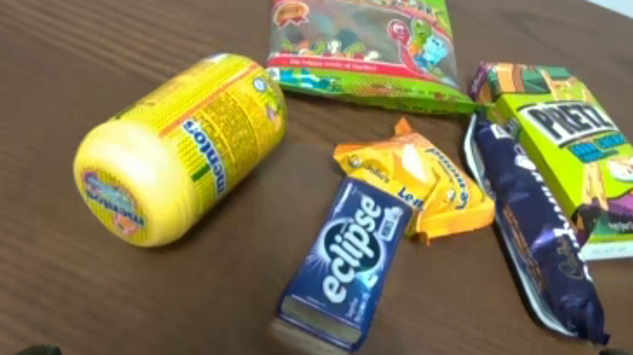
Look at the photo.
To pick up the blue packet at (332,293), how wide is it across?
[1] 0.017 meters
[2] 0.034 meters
[2] 0.034 meters
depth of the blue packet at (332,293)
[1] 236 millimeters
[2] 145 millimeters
[1] 236 millimeters
